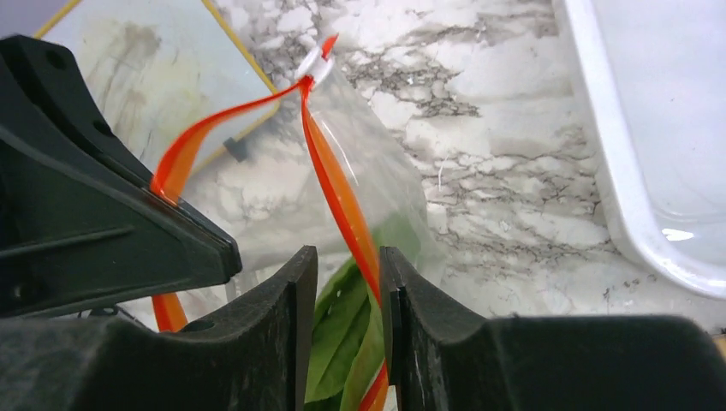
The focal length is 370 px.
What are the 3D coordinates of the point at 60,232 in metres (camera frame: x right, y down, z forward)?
(-0.104, 0.008, 0.125)

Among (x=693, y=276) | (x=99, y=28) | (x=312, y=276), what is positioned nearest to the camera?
(x=312, y=276)

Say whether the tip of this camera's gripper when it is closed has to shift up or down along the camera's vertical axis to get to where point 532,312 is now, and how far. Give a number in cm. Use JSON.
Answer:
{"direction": "down", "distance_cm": 7.3}

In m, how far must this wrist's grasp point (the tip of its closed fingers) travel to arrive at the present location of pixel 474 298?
0.233

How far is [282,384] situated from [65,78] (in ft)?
0.475

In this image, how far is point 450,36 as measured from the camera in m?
0.413

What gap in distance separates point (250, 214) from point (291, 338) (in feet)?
1.217

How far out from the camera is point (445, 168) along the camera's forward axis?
0.382 meters

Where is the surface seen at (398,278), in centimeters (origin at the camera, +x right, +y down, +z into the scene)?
(1.0, 2.1, 10.9)

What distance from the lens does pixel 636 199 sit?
7.49 inches

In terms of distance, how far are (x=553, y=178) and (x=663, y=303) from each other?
0.132 meters

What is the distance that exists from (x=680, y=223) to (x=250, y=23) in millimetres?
556

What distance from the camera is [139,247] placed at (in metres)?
0.123

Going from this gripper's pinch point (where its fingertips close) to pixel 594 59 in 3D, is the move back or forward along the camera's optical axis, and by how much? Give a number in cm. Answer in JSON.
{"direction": "forward", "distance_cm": 6.4}

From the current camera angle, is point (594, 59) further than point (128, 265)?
Yes

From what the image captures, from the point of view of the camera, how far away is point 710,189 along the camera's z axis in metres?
0.298

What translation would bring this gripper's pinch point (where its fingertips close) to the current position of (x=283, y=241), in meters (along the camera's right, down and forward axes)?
(-0.088, 0.021, 0.283)

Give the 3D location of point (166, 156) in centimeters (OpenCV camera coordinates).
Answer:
(-7.1, -1.9, 13.2)

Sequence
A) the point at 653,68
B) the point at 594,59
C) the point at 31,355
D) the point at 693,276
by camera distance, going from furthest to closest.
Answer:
the point at 653,68, the point at 594,59, the point at 693,276, the point at 31,355

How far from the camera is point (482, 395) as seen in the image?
1.64 inches

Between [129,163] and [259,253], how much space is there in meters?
0.312

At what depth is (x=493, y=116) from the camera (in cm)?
37.6

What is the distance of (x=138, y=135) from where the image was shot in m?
0.447

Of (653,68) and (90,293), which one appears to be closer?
(90,293)

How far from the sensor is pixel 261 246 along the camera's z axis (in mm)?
441

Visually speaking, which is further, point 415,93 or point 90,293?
point 415,93

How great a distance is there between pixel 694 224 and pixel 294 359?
1.130ft
